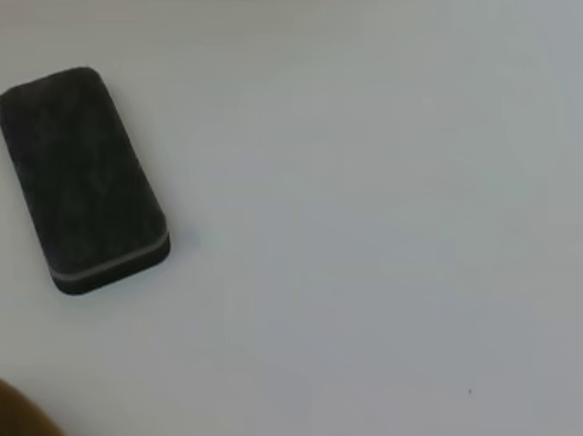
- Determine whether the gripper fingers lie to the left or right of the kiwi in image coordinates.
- Right
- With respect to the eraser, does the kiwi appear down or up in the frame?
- Down
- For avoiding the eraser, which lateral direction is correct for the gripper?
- Right
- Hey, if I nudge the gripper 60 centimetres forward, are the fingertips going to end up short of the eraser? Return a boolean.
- False
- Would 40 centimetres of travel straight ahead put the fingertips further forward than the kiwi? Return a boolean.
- True
